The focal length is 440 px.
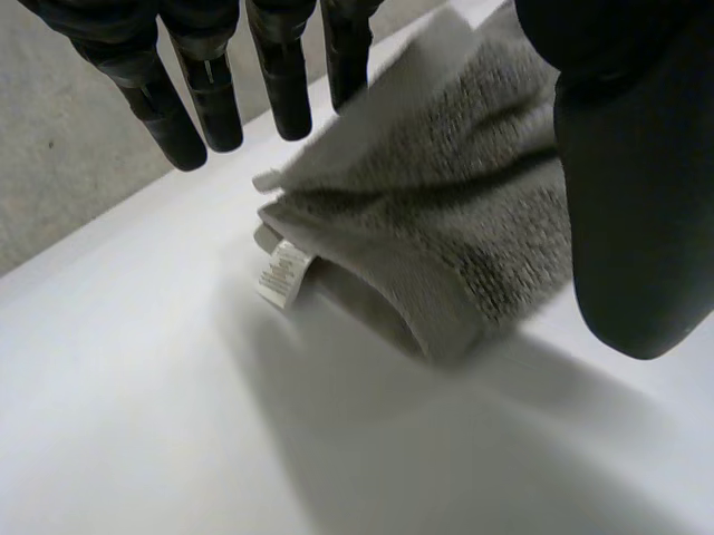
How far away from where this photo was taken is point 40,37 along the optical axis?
497mm

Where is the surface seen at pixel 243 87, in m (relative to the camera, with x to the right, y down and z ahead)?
(-0.163, -0.263, 0.622)

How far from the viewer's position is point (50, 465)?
20.2cm

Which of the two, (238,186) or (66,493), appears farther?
(238,186)

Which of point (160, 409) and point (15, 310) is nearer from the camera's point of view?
point (160, 409)

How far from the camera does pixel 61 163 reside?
54.5 cm

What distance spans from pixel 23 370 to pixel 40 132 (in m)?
0.364

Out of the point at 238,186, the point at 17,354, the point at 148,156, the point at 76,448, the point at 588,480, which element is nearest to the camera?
the point at 588,480

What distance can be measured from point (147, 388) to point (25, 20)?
510 mm

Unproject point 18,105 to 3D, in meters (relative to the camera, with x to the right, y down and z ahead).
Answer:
(-0.396, -0.194, 0.507)

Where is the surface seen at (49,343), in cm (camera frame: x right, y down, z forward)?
(-22.2, 5.2, 31.3)

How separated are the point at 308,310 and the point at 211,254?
0.427 ft

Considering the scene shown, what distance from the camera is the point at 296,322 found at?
0.207 meters

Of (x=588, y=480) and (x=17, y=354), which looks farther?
(x=17, y=354)

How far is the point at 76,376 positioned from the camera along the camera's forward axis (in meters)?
0.257

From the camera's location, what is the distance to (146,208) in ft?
1.618

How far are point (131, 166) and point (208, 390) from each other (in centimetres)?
49.5

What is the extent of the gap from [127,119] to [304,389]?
53.9cm

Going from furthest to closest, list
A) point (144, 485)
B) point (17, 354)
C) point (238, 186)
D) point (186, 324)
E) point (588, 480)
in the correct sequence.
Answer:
point (238, 186), point (17, 354), point (186, 324), point (144, 485), point (588, 480)

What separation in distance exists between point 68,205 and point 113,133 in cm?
11.1

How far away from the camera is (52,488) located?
18.9 cm

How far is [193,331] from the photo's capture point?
238mm

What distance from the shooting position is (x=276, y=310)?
0.221 m
